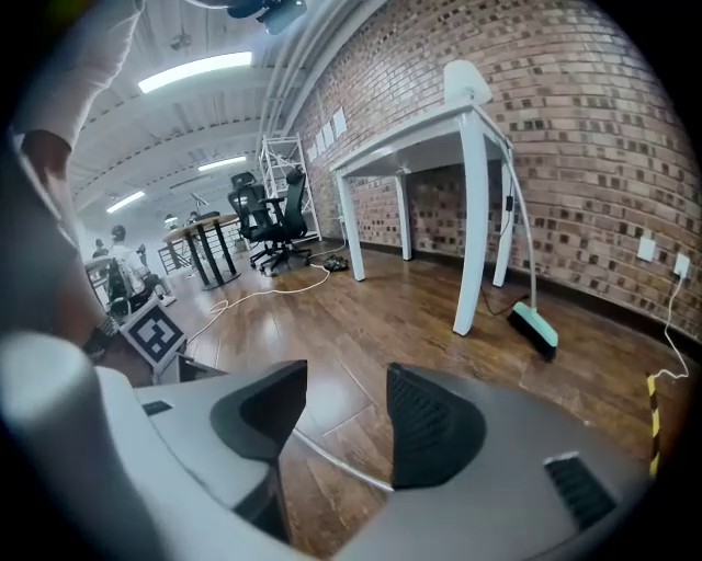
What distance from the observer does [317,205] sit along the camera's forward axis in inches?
100.25

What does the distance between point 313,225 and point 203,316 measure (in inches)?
90.44

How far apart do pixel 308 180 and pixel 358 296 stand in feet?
8.013

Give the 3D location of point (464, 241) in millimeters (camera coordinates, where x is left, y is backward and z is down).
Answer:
(-732, -932, -268)

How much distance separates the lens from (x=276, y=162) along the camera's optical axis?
2.197 m

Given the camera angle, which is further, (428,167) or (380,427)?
(428,167)

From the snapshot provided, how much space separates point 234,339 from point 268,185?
3.128 metres

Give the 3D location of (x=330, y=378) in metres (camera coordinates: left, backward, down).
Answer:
(0.070, -0.521, 0.329)

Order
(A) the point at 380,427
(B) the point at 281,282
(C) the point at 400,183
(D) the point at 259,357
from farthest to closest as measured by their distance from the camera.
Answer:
(B) the point at 281,282 > (C) the point at 400,183 > (D) the point at 259,357 > (A) the point at 380,427

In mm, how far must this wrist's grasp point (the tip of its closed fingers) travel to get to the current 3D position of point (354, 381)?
474

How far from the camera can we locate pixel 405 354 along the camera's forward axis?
552 mm

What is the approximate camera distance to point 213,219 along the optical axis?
1.242 metres

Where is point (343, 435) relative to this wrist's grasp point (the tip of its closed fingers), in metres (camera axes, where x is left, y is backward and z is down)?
(0.012, -0.238, 0.350)

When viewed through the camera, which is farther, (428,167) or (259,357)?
(428,167)

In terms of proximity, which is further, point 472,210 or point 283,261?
point 283,261

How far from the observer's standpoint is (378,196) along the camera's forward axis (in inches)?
55.63

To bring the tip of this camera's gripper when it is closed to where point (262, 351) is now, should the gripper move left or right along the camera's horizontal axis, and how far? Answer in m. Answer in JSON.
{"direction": "left", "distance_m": 0.409}

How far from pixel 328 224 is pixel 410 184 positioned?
5.248ft

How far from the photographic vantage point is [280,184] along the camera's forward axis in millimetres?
2618

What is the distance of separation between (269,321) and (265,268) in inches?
46.30

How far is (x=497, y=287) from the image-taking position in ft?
2.447

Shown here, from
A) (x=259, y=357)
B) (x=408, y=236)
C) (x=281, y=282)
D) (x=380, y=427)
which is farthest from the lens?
(x=281, y=282)

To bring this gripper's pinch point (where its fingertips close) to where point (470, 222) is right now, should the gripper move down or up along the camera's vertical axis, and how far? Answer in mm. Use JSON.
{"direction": "up", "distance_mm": 223}

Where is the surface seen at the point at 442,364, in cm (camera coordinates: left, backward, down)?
(-30.0, -47.3, 26.8)

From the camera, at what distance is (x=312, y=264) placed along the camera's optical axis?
168.7 centimetres

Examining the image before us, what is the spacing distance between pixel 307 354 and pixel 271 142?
9.649 feet

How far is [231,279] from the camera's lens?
5.740 feet
